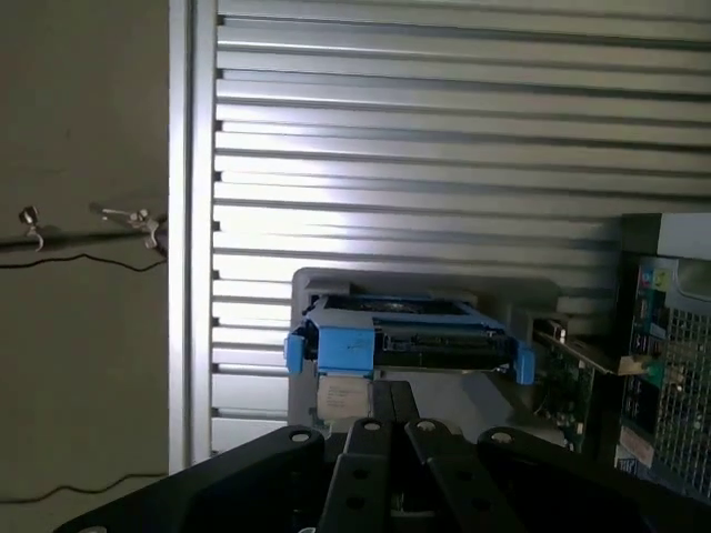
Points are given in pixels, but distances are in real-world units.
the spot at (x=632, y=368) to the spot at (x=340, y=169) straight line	242 millimeters
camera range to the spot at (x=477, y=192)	354 millimeters
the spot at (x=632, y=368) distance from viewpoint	239 millimeters
